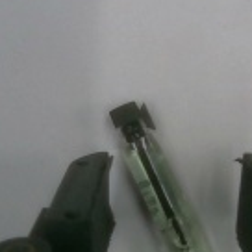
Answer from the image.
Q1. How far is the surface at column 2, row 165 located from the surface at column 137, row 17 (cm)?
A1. 5.8cm

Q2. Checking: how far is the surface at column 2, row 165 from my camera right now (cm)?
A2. 11.9cm

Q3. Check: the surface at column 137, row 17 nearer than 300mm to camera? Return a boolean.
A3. True

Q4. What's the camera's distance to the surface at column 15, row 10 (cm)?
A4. 12.0cm

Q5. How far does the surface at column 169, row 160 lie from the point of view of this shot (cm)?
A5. 11.7cm

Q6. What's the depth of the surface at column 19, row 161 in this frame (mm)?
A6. 119mm

